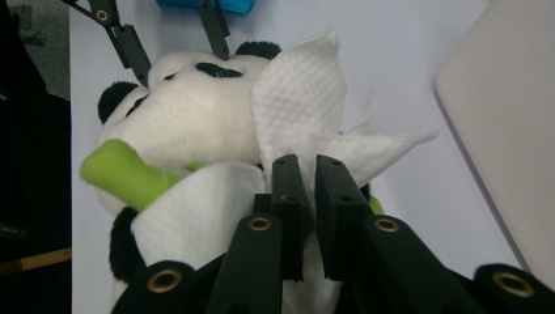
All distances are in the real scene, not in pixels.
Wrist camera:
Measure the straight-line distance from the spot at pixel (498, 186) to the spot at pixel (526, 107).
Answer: 68 millimetres
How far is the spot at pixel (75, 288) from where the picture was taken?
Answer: 193 millimetres
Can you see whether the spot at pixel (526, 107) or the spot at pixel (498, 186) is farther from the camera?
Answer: the spot at pixel (498, 186)
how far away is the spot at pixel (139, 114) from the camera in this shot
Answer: 148 millimetres
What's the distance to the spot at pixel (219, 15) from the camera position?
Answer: 180 millimetres
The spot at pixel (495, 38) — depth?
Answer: 220 millimetres
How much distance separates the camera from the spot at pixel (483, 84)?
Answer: 235 millimetres
